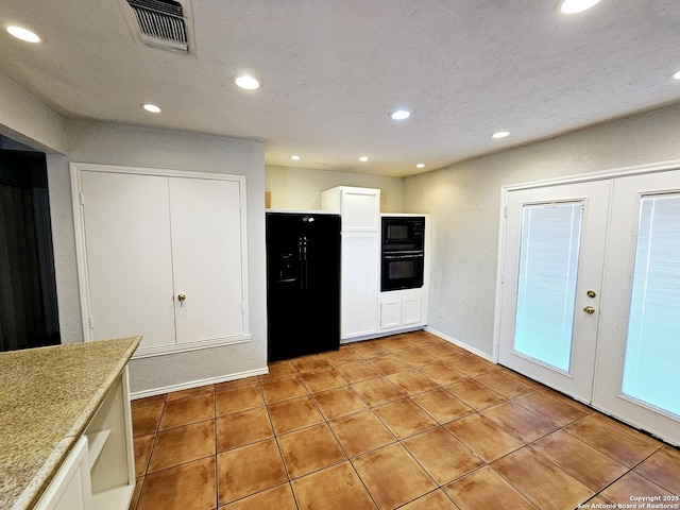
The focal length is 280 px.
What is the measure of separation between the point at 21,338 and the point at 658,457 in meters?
6.09

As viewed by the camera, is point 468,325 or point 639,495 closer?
point 639,495

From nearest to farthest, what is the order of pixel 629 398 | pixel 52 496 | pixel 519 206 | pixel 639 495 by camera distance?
pixel 52 496, pixel 639 495, pixel 629 398, pixel 519 206

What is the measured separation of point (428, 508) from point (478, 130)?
2.85m

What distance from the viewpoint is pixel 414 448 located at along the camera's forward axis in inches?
80.0

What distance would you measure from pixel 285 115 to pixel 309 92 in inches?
17.1

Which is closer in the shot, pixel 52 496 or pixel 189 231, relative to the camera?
pixel 52 496

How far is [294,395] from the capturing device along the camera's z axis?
2.69m

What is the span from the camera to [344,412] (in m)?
2.44

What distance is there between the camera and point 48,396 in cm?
113

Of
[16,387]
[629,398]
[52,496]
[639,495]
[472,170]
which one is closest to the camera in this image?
[52,496]

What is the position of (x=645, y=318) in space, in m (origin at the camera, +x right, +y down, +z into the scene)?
(2.39, 0.49, 2.19)

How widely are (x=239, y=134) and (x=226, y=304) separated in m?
1.69

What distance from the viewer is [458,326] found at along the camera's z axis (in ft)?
12.8

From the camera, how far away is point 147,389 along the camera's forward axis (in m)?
2.68

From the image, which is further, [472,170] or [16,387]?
[472,170]

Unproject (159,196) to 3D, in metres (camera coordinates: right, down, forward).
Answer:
(-1.66, -0.54, 2.58)

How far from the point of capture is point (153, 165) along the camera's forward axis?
8.40ft

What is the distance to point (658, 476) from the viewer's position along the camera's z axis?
180 cm

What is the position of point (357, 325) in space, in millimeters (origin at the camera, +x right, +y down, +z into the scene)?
(247, 995, 3938)

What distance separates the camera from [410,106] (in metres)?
2.07

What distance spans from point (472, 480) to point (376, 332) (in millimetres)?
2355

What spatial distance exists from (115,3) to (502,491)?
316cm
